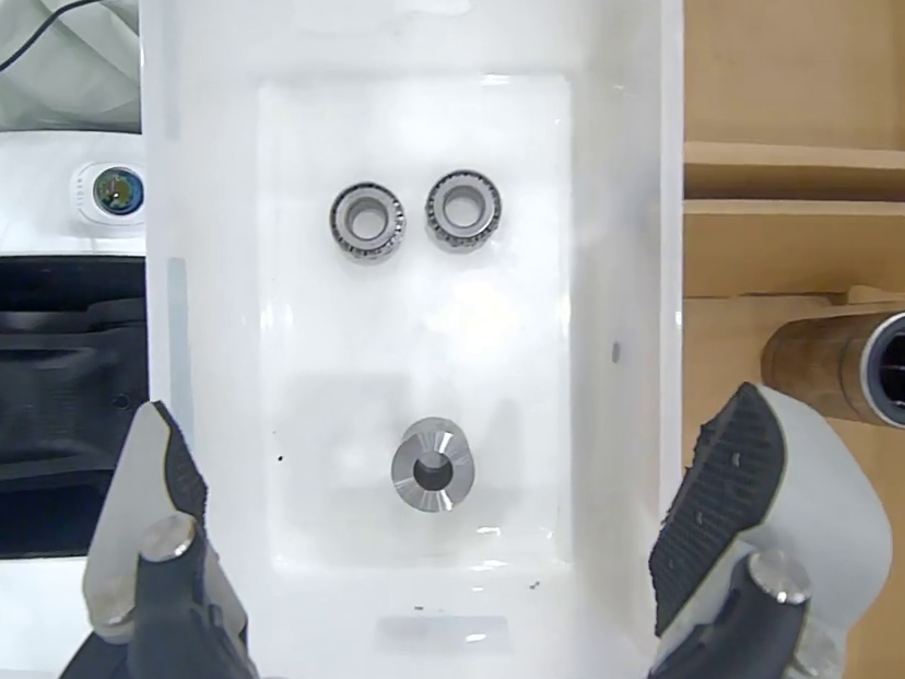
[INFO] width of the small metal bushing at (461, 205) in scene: 4cm
